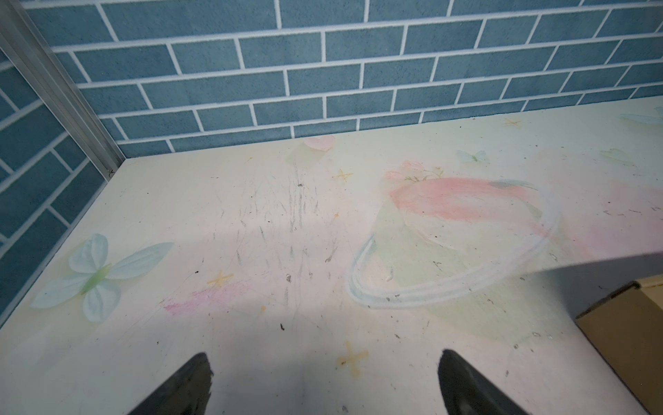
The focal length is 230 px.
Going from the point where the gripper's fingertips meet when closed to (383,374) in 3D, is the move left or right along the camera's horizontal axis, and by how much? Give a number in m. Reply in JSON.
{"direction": "right", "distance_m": 0.045}

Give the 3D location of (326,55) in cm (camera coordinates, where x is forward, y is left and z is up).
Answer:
(36.1, -0.6, 24.8)

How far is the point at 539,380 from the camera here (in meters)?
0.160

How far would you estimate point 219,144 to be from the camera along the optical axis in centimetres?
42.7

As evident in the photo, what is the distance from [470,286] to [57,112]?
0.559 metres

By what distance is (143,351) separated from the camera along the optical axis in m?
0.184

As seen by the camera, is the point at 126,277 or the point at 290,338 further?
the point at 126,277

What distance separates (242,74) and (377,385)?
0.414 m

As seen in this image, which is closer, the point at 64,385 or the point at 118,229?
the point at 64,385

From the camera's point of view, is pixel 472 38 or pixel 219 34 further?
pixel 472 38

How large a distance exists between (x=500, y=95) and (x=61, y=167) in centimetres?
73.9

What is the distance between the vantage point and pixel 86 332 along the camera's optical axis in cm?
19.6

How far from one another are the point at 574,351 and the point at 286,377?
0.213 metres

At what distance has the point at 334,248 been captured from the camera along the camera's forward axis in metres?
0.242

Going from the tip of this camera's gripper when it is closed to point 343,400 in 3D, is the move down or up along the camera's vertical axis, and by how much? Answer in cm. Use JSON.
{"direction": "down", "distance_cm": 5.9}

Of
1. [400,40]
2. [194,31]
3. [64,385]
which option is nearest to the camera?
[64,385]

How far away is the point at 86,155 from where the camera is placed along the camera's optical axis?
371 mm

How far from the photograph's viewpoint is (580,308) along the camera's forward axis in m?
0.191

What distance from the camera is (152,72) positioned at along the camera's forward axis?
13.50 inches

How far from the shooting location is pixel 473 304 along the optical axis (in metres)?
0.197

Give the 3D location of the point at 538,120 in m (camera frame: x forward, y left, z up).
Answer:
(0.410, -0.382, 0.175)

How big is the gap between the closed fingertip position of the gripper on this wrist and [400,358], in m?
0.106

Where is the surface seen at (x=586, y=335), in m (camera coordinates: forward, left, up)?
(0.175, -0.200, -0.076)

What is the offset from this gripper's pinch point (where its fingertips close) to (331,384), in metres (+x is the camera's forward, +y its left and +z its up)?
(0.070, -0.007, -0.053)

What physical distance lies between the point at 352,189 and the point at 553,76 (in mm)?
472

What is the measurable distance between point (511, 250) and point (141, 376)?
0.339 metres

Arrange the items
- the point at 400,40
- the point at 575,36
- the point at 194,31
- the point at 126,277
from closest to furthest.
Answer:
the point at 126,277, the point at 194,31, the point at 400,40, the point at 575,36
